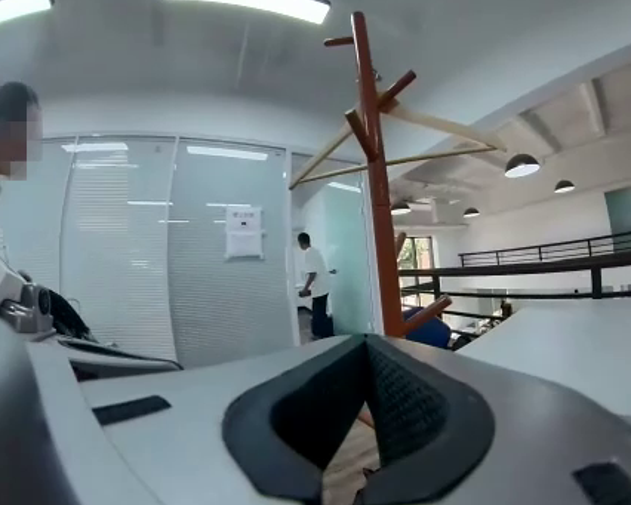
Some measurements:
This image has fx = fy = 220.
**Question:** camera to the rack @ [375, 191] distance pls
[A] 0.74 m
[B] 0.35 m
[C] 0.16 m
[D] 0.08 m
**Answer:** B

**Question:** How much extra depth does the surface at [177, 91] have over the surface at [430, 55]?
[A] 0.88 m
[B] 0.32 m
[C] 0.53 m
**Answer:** B

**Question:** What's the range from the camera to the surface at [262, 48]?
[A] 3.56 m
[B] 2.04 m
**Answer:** B

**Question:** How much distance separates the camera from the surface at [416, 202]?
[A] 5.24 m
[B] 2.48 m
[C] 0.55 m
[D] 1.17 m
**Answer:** A

